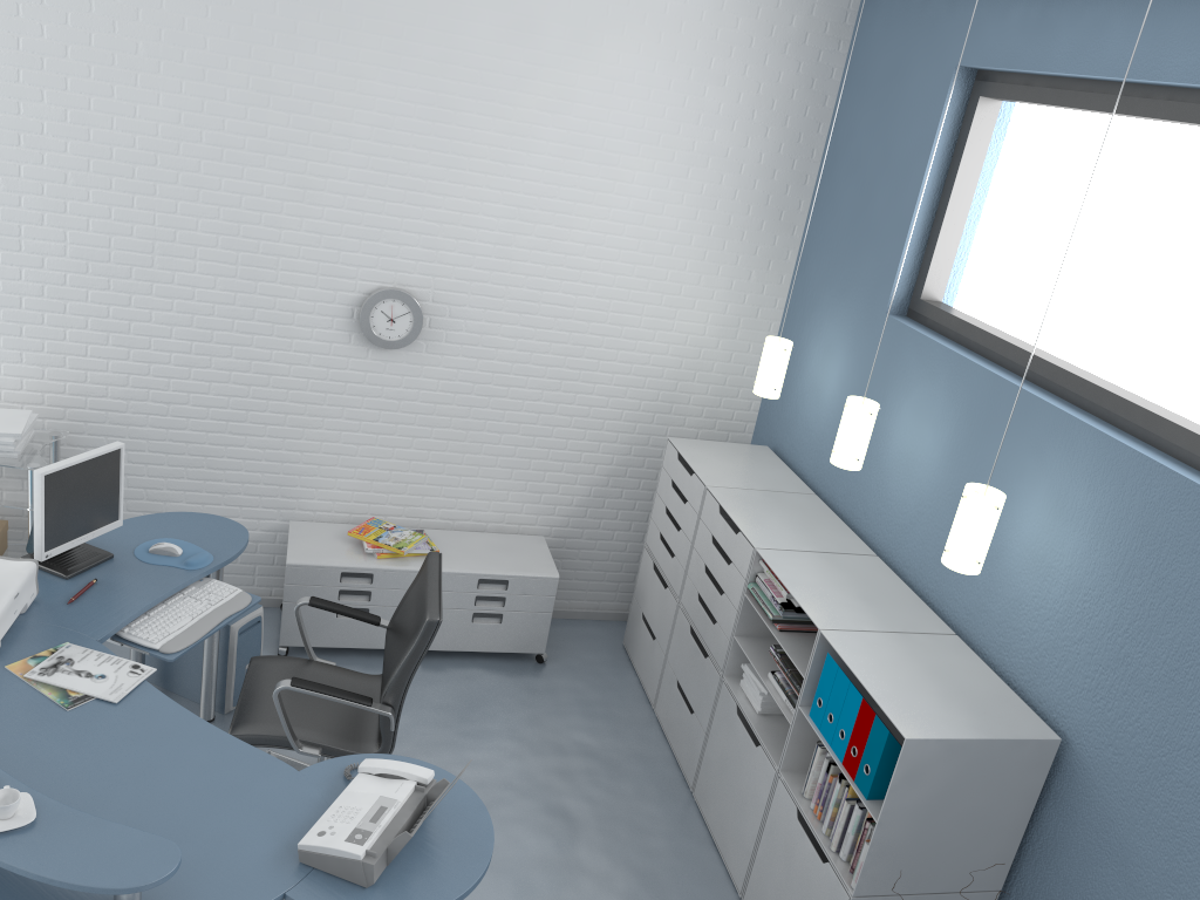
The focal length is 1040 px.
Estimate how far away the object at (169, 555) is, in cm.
386.7
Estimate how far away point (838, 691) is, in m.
3.36
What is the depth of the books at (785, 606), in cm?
388.7
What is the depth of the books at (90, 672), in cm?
312.1
